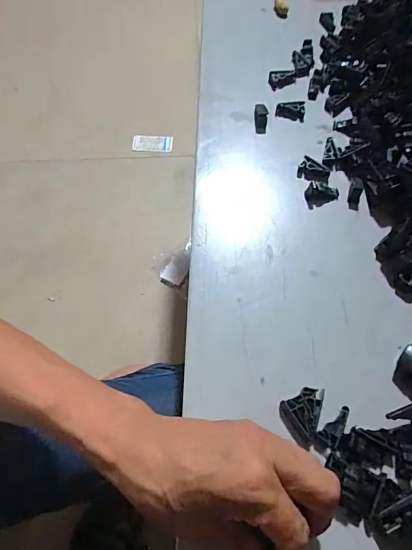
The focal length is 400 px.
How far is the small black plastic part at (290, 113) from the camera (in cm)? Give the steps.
Edges: (275, 112), (305, 112)
True size: about 3.1 cm
Size in the image = 305 - 275 = 30 px
Depth = focal length * true size / size in the image = 400 * 3.1 / 30 = 41.3 cm
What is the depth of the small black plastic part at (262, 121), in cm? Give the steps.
Edges: (261, 103), (261, 134)
True size: about 3.2 cm
Size in the image = 134 - 103 = 31 px
Depth = focal length * true size / size in the image = 400 * 3.2 / 31 = 41.3 cm
